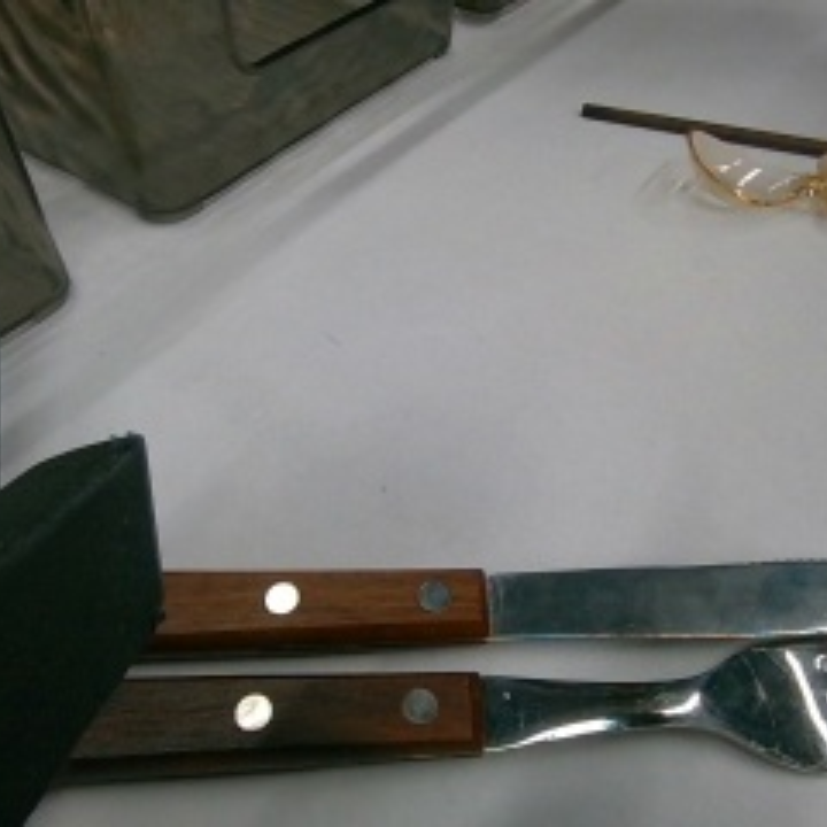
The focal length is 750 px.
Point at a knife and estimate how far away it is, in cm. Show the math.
Location: (242, 611)
Edge pixels: (517, 574), (518, 639)
Size in the image = sqrt((518 - 517)**2 + (639 - 574)**2) = 65 px
True size ~ 1.2 cm
Depth = focal length * true size / size in the image = 750 * 1.2 / 65 = 13.8 cm
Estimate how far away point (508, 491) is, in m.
0.163
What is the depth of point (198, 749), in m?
0.116
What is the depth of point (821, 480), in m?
0.171
